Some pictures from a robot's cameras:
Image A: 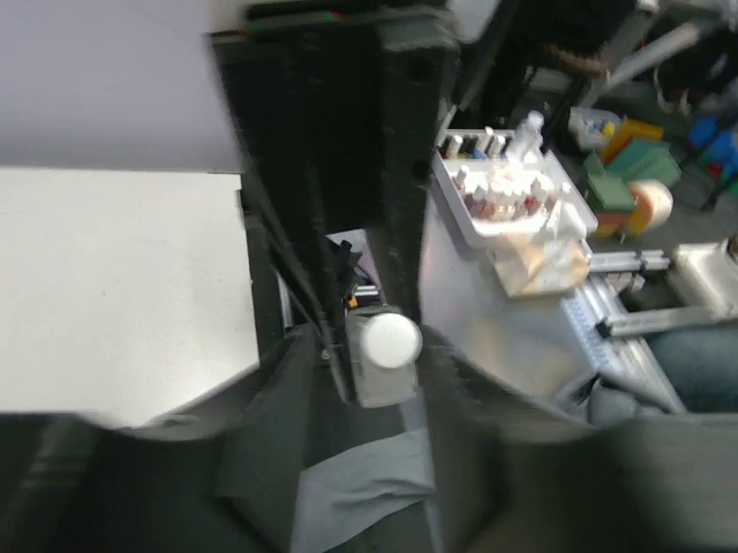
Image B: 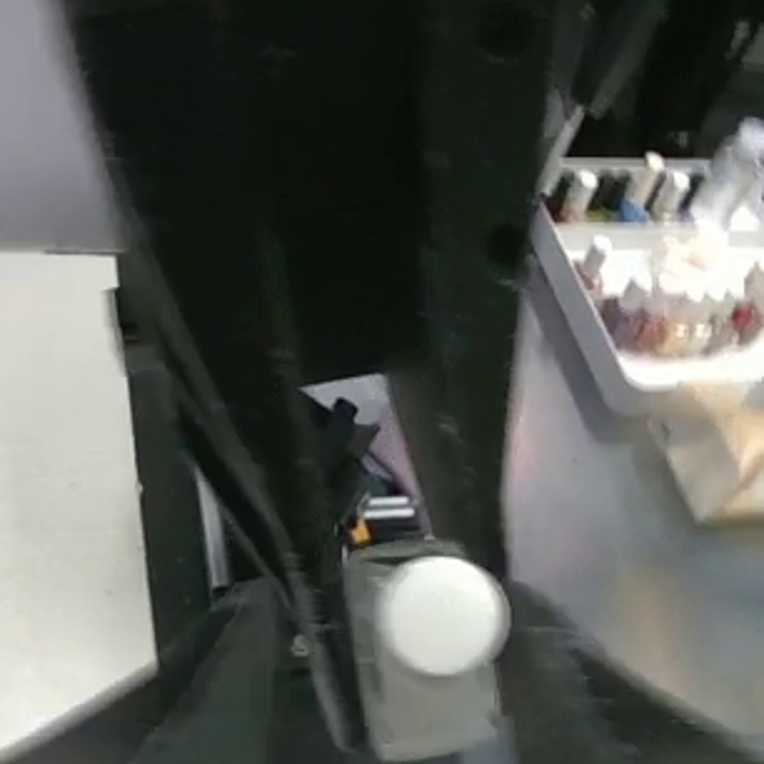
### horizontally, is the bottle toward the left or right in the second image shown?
right

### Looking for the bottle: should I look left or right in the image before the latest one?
right

